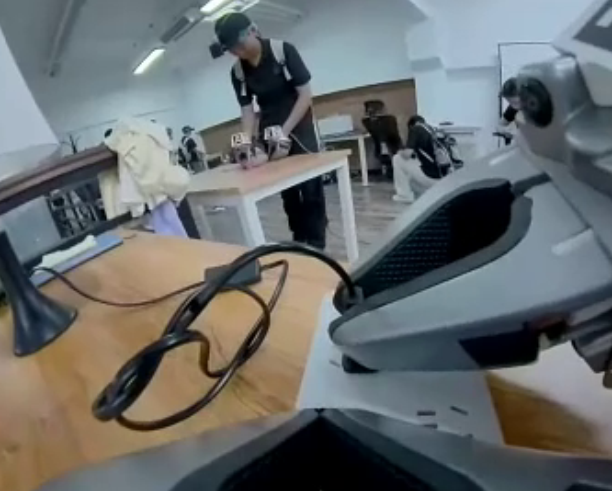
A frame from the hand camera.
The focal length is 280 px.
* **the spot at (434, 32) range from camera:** 2.7 m.
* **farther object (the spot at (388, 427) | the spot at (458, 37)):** The spot at (458, 37).
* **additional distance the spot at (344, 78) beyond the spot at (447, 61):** 0.9 m.
